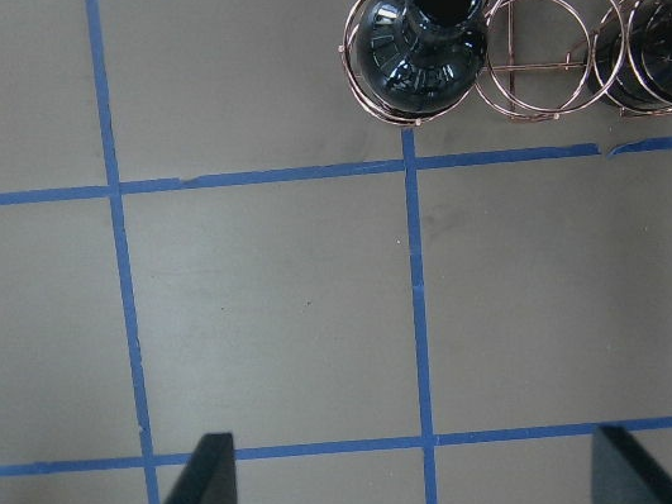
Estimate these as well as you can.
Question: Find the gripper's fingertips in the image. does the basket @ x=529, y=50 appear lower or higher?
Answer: Higher

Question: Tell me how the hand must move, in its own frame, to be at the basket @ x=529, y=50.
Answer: 11.7 cm right / 16.9 cm up / 32.1 cm forward

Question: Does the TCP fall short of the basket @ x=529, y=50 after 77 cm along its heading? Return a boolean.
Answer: False

